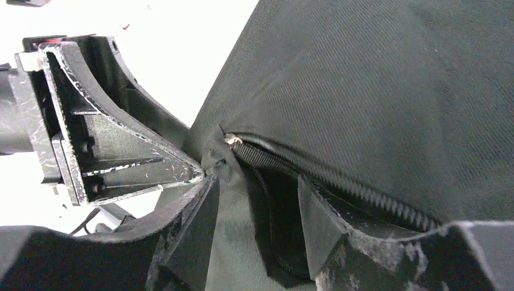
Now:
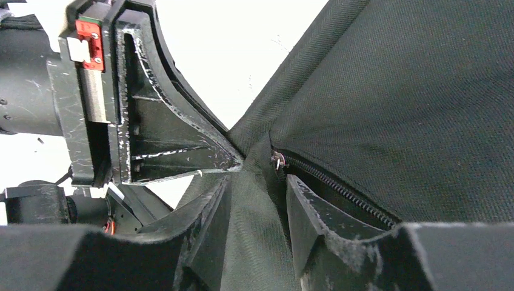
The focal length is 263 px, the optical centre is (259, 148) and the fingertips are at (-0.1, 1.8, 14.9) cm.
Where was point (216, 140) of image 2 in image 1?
[167, 150]
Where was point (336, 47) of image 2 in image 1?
[265, 38]
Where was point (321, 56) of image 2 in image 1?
[255, 48]
